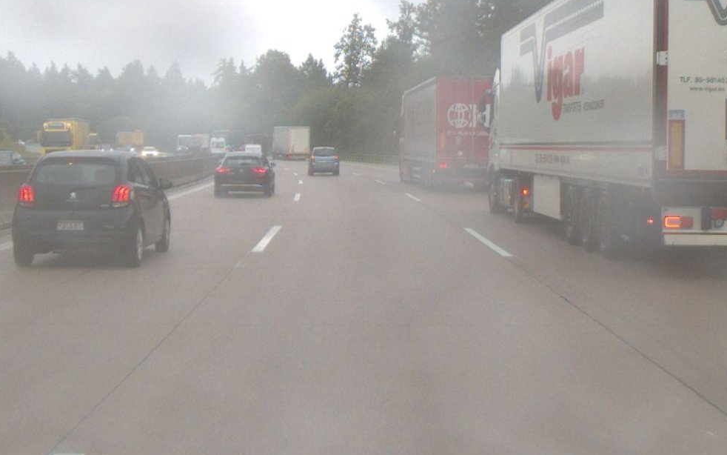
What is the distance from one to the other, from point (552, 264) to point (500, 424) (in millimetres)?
7025

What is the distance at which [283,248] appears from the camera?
18.9 metres

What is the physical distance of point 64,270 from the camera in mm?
13703

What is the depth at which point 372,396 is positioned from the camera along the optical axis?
7.68 metres

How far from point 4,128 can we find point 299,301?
4086 millimetres

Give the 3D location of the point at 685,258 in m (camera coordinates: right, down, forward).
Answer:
(3.62, 0.33, 13.44)

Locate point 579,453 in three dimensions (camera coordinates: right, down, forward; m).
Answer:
(1.11, 1.10, 6.21)

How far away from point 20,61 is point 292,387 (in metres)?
7.19

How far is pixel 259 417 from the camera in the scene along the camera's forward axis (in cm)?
707

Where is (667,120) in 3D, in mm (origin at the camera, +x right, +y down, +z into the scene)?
(3466, -1156, 13510)

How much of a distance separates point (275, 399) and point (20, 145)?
23.6 feet

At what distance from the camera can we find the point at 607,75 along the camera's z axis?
44.3 feet

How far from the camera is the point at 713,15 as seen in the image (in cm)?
1330

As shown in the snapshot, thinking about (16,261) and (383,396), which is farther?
(16,261)

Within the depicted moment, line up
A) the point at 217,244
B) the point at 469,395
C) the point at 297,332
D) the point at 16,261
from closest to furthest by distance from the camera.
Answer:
1. the point at 469,395
2. the point at 297,332
3. the point at 16,261
4. the point at 217,244

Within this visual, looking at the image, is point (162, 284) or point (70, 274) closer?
point (162, 284)

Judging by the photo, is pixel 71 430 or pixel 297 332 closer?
pixel 71 430

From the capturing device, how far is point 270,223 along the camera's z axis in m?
25.0

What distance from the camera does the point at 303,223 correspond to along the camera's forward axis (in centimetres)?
2486

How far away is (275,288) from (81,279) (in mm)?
2394

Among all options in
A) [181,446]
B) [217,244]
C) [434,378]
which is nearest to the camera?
[181,446]

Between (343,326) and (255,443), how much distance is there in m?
4.19

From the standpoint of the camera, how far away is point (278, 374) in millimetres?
8326
